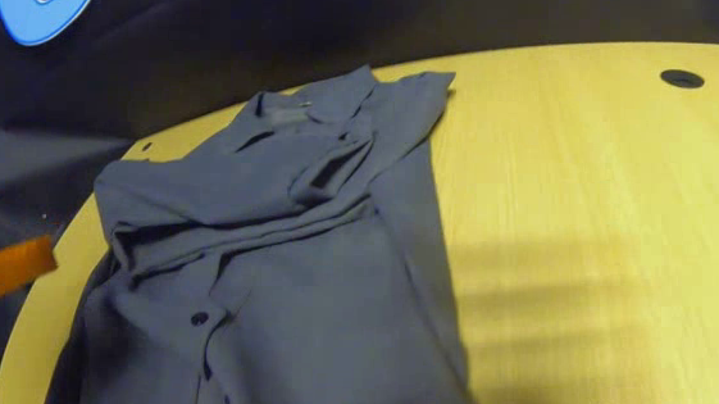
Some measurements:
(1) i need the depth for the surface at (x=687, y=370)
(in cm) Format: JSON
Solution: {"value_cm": 14.4}
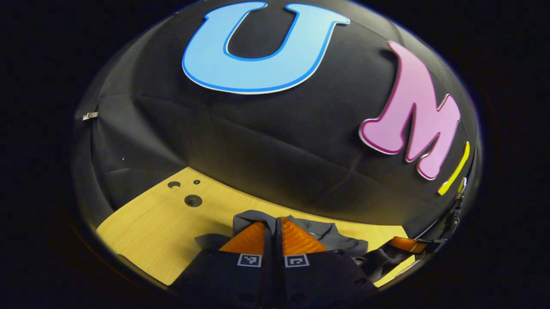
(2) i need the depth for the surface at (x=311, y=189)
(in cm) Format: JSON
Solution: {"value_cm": 30.8}
